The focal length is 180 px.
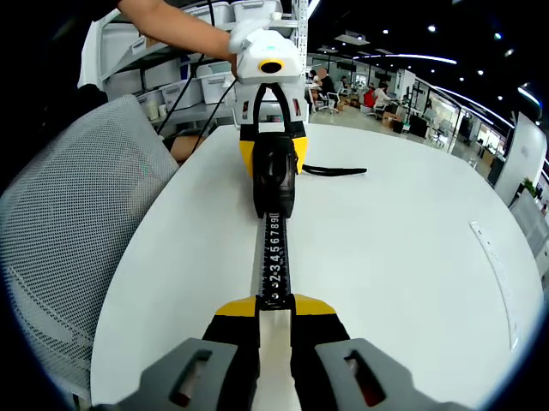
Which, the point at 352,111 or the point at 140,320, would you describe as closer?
the point at 140,320

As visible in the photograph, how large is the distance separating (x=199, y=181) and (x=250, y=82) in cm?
17.3

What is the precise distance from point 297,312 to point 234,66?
276 mm

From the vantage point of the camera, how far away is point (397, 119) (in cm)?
314.0

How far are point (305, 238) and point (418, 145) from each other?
66.6 cm

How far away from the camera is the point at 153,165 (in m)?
0.267

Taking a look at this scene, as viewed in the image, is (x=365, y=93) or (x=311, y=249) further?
(x=365, y=93)

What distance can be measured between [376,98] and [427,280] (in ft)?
16.462

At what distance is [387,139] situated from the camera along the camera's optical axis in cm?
48.8

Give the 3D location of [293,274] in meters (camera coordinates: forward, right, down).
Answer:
(0.162, 0.014, 0.059)

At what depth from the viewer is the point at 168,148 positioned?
2.732 feet

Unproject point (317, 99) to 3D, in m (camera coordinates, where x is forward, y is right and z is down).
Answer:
(3.401, 0.863, -2.462)

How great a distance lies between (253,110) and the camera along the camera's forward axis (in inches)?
8.14

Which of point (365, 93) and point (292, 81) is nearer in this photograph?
point (292, 81)

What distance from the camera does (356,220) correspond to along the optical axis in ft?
0.707

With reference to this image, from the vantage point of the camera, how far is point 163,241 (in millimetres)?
183

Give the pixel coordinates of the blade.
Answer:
[274,253]

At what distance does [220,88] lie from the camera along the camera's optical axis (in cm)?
101.2
